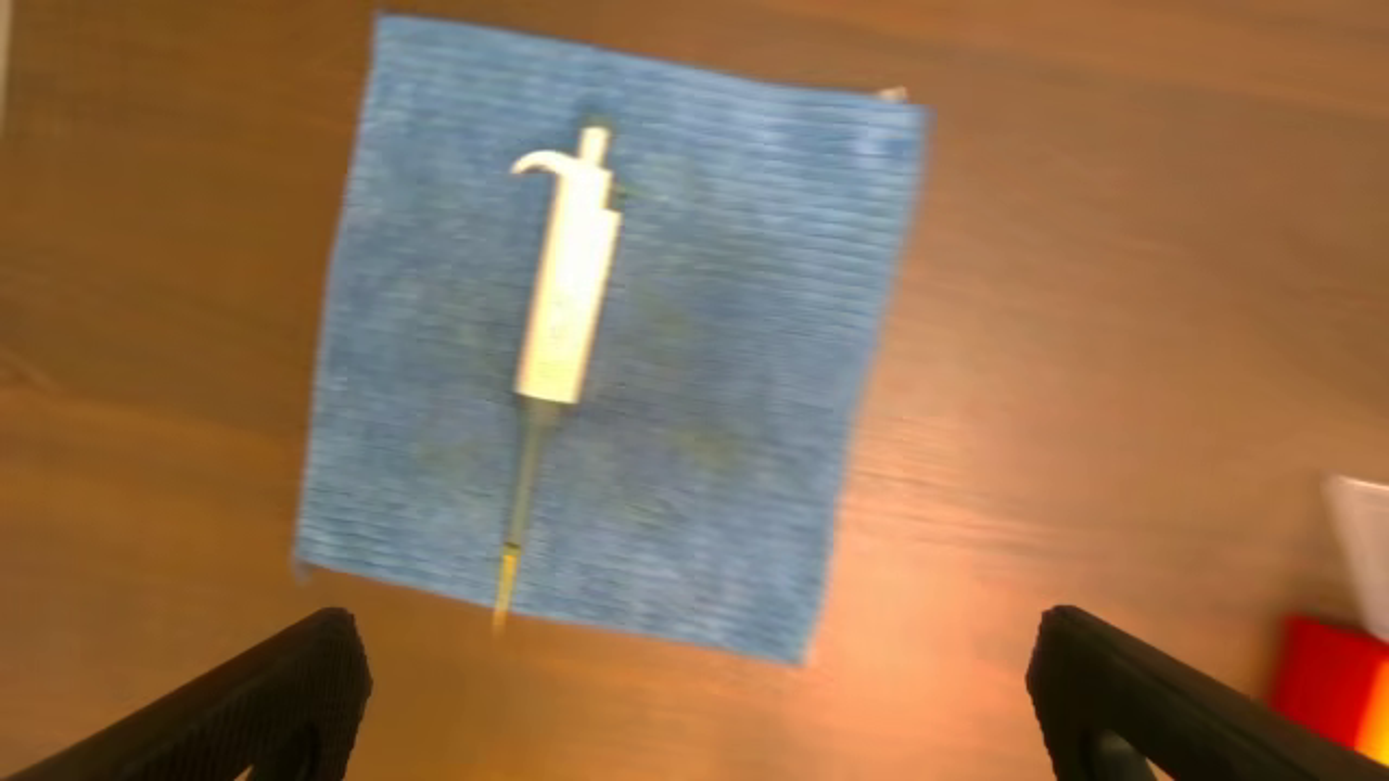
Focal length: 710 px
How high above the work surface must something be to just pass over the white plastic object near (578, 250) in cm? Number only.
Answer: 2.5
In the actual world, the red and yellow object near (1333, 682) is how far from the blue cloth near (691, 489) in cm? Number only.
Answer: 33.2
